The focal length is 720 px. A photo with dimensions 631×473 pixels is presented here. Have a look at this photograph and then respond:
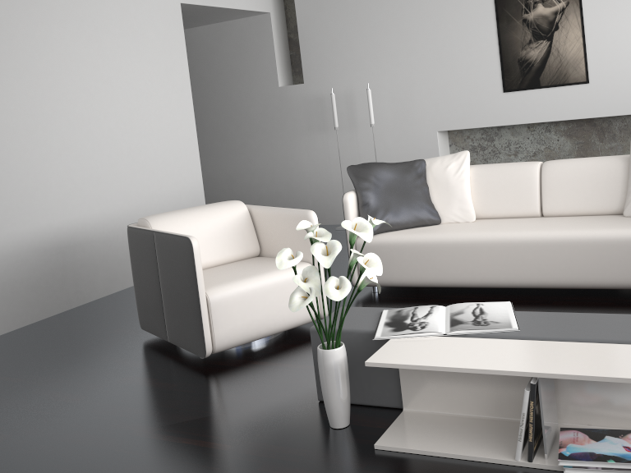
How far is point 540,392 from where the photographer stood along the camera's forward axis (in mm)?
2335

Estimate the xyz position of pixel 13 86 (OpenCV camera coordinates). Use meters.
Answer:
(-2.01, -1.00, 4.84)

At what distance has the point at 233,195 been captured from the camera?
26.6 ft

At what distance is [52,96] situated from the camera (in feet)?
16.7

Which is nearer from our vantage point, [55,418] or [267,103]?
[55,418]

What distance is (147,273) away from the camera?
409cm

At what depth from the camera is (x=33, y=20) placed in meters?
4.95

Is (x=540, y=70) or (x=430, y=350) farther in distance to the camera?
(x=540, y=70)

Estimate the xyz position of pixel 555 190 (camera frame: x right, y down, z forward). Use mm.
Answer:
(1515, -285, 4497)

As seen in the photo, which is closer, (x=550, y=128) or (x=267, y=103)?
(x=550, y=128)

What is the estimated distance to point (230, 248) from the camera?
14.2 feet

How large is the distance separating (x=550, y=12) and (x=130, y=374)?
4.50m

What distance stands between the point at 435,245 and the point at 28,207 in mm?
2726

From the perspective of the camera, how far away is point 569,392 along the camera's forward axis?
2546 millimetres

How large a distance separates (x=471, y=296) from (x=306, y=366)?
127cm

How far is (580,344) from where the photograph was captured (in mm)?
2474

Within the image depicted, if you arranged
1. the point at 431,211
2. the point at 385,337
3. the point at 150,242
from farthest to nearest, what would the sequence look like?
the point at 431,211 > the point at 150,242 > the point at 385,337

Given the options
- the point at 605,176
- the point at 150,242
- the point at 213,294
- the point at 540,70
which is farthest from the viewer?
the point at 540,70

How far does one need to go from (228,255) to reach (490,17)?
11.5 feet

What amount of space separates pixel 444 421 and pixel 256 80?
5550 millimetres

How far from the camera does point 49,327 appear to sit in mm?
4863

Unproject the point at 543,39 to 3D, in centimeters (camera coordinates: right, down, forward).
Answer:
(198, -171, 605)

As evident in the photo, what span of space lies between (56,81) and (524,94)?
3857 mm
